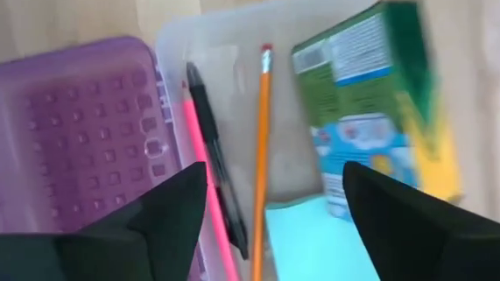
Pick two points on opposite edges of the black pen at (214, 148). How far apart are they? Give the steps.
Real size: about 14.0 cm
Edge pixels: (191, 62), (244, 259)
Size in pixels = sqrt((244 - 191)^2 + (259 - 62)^2) = 204 px
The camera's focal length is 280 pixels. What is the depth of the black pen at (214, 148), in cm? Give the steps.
Distance = focal length * real size / size in pixels = 280 * 14.0 / 204 = 19.2 cm
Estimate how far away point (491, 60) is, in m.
0.190
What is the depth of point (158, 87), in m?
0.200
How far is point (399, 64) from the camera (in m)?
0.117
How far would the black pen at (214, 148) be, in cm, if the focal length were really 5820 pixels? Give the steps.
Distance = focal length * real size / size in pixels = 5820 * 14.0 / 204 = 399.4 cm
